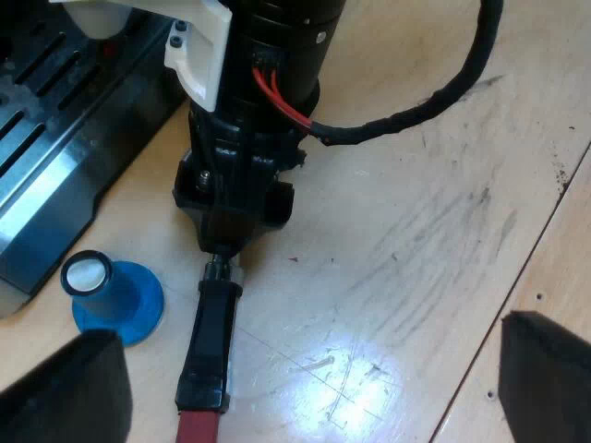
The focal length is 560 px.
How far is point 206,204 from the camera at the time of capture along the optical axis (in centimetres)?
27.4

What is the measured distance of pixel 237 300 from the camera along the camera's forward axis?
335 mm

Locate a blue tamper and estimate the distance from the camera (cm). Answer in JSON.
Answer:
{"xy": [113, 295], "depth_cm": 28.1}

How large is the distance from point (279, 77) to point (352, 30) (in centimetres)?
21.3

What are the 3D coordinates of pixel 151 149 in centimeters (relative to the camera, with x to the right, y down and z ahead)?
(-10.0, -5.7, 37.1)

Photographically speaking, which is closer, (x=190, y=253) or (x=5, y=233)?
(x=5, y=233)

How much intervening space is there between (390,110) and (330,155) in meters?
0.056

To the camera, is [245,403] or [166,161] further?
[166,161]

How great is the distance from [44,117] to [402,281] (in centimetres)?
22.8

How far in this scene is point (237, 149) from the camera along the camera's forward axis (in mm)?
242

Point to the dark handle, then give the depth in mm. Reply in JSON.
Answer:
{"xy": [208, 346], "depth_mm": 303}

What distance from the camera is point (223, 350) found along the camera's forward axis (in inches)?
11.99

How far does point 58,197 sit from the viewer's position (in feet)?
1.003

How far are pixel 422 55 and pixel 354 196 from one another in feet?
0.409

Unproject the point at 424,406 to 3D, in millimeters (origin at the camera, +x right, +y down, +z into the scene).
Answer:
(70, 98, 323)

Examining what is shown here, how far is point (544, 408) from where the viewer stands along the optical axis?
0.095m

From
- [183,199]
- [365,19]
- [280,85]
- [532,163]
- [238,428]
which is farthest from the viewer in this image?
[365,19]

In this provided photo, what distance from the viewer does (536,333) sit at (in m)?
0.098

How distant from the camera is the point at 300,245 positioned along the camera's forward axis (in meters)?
0.354
